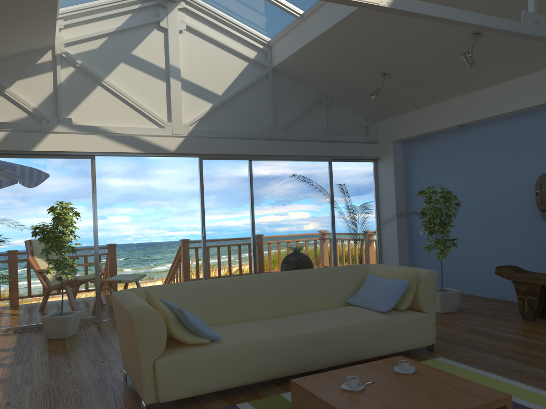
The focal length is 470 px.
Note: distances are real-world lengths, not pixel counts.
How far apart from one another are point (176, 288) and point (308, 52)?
3.73m

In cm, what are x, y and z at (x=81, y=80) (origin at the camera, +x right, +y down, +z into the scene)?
(-228, -148, 564)

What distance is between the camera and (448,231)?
202 inches

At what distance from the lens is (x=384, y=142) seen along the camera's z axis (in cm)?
733

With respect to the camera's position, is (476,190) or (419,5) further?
(476,190)

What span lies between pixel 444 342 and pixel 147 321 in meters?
2.57

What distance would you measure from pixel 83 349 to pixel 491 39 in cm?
496

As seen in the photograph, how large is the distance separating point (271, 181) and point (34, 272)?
125 inches

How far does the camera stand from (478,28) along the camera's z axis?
2.90 meters

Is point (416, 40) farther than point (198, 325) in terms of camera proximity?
Yes

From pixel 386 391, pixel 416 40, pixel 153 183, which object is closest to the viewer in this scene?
pixel 386 391

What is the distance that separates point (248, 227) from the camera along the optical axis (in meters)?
6.46

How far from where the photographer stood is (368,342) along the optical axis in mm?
3414

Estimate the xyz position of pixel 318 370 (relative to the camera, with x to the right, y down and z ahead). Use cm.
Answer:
(33, 121, 345)

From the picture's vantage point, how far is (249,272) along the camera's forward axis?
644cm

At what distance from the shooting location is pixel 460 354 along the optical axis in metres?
3.66

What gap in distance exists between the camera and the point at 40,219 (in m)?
5.40

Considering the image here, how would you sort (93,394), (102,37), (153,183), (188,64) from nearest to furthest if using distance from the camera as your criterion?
(93,394)
(102,37)
(188,64)
(153,183)

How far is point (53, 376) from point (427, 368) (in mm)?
2735

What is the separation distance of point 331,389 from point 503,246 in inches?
161

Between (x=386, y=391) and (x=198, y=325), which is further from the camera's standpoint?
(x=198, y=325)

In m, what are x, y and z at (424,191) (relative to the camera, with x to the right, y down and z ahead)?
(1.65, -0.14, 5.14)

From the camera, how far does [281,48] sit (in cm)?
643
